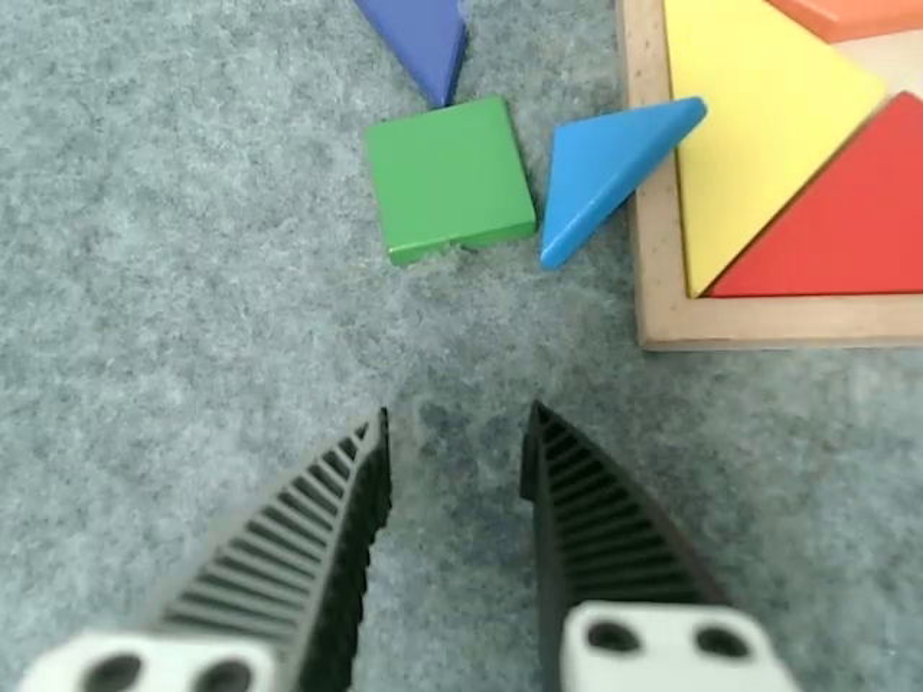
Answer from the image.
A cursor meant for the green square was placed on the blue triangle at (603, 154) by mistake. Which direction, as seen in this photo, corrects it: right or left?
Left

If the blue triangle tows the green square behind it, which way is the pair heading in the image, right or left?
Right

